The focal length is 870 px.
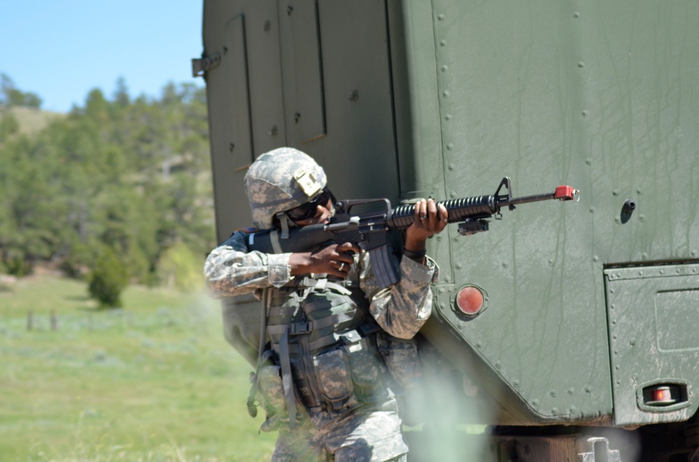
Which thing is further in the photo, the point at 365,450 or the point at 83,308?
the point at 83,308

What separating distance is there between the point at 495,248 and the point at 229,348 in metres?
32.9

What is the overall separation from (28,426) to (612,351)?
1202cm

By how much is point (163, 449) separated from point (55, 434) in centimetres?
647

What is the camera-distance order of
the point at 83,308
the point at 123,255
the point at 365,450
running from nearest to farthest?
1. the point at 365,450
2. the point at 83,308
3. the point at 123,255

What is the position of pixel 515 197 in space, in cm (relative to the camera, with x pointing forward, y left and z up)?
(326, -62, 12)

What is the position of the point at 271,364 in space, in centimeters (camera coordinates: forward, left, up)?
(362, 32, -56)

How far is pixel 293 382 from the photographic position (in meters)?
3.48

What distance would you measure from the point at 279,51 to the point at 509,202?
1701 millimetres

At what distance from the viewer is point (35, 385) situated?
2062 cm

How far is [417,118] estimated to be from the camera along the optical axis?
3332 mm

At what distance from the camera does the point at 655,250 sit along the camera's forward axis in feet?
11.6

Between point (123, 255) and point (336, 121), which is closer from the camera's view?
point (336, 121)

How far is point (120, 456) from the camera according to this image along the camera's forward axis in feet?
20.0

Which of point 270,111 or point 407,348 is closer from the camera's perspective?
point 407,348

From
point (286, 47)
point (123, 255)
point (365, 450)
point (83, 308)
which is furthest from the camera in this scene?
point (123, 255)

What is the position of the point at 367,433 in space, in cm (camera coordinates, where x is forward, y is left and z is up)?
(334, -7, -78)

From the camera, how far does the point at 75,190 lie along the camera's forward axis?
7725 centimetres

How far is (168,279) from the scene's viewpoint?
73.1 metres

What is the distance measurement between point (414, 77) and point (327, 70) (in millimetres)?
648

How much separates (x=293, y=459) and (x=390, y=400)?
47cm

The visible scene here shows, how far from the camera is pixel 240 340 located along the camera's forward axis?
479cm

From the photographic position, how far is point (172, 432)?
12.8 m
